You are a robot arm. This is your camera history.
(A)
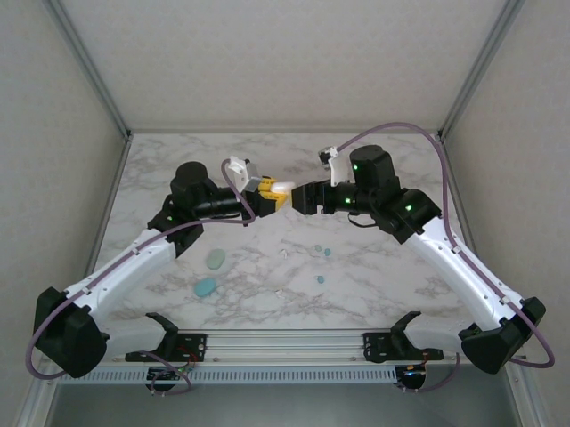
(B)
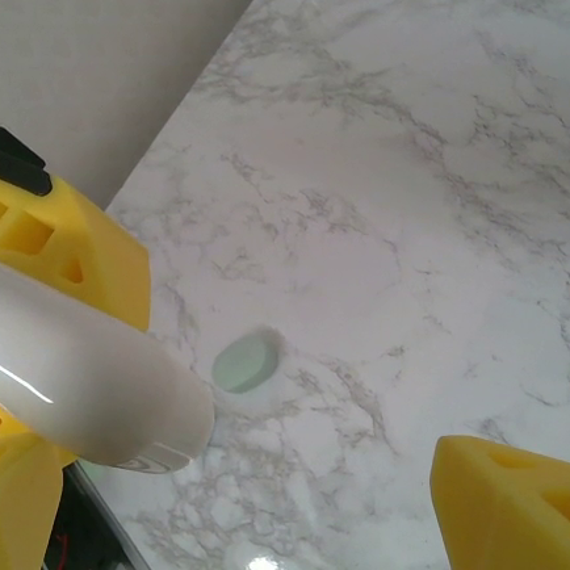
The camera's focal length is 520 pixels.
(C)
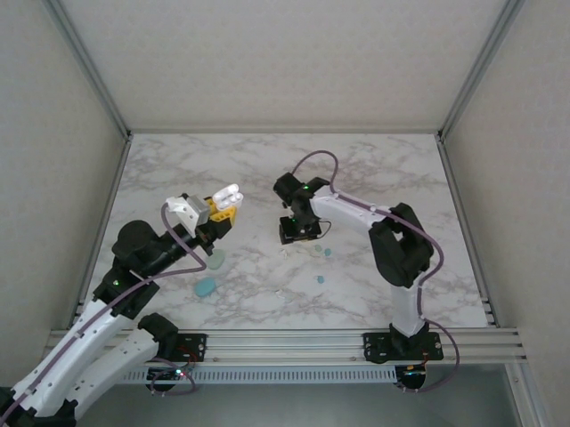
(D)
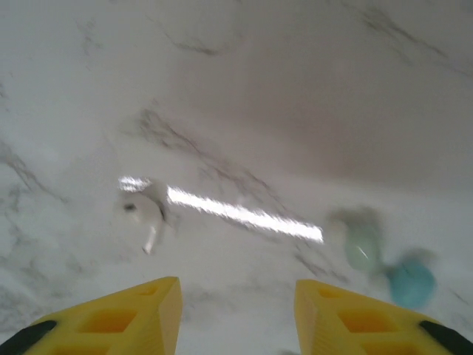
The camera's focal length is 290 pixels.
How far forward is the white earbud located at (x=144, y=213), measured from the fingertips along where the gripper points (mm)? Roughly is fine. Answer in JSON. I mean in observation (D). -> {"value_mm": 49}
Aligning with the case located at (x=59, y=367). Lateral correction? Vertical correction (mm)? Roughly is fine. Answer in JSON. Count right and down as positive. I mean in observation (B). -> {"right_mm": -29, "down_mm": -22}
